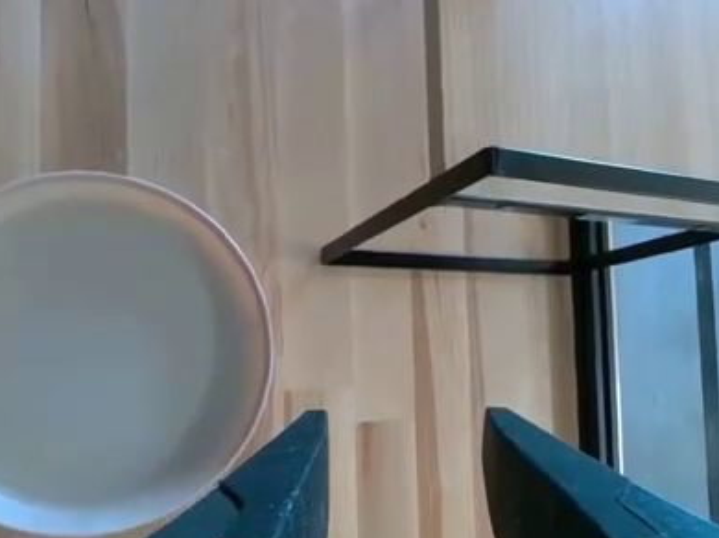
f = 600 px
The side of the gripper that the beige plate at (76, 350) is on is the left.
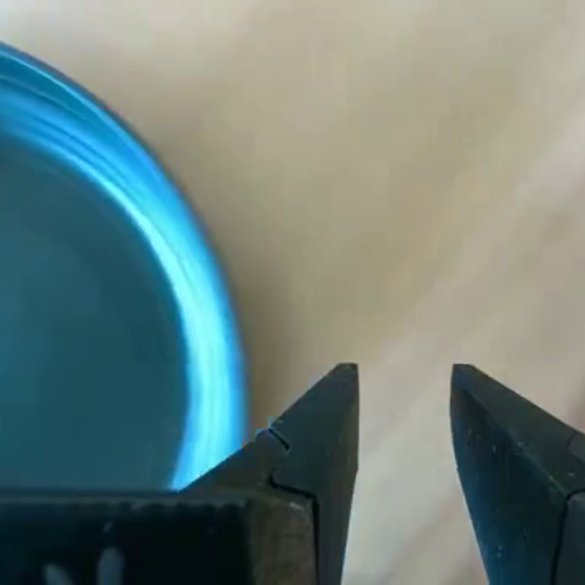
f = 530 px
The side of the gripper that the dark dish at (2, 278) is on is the left.
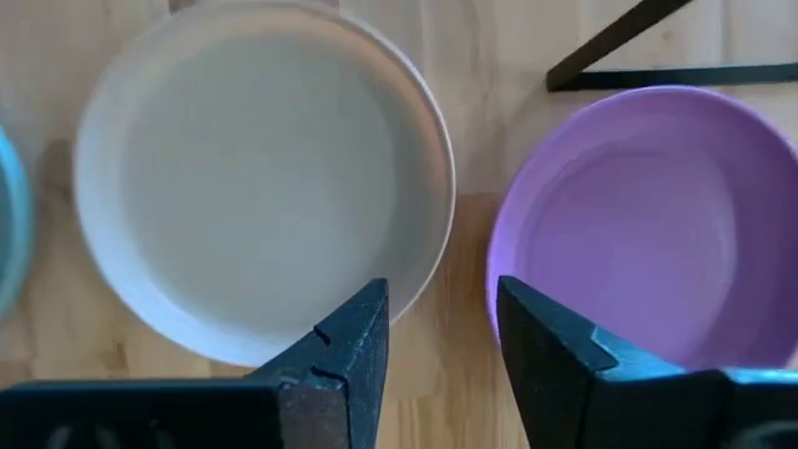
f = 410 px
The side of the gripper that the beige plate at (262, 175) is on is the left.
